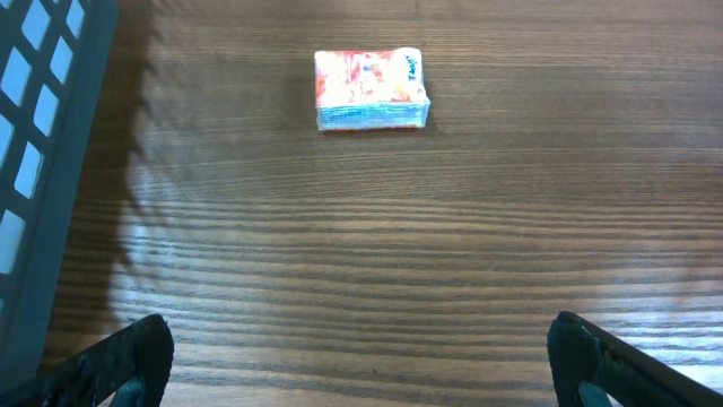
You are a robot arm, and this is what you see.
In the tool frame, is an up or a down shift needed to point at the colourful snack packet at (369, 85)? Up.
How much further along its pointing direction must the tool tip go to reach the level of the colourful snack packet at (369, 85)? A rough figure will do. 0.18 metres.
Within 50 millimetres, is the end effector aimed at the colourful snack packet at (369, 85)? Yes.
